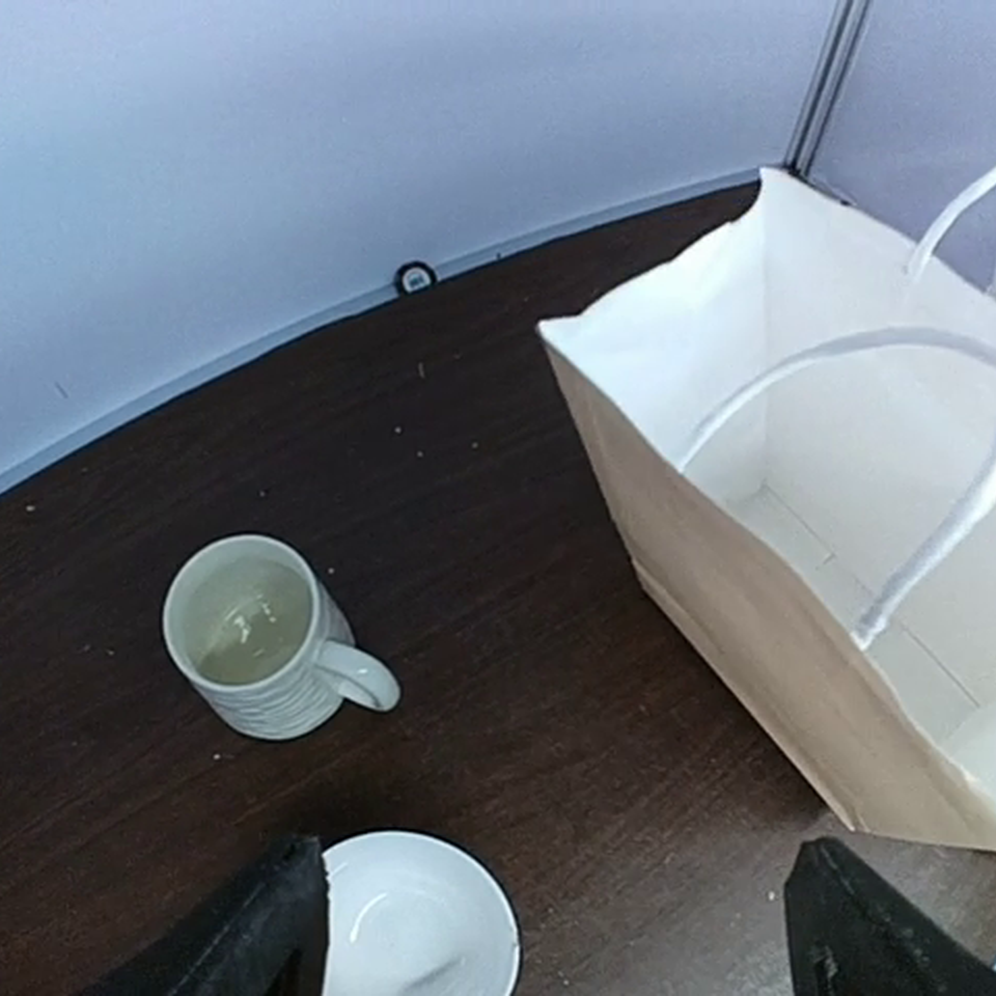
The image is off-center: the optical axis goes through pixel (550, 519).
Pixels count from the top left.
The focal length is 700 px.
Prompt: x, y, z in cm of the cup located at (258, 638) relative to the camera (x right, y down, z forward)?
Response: -18.2, 7.4, 40.3

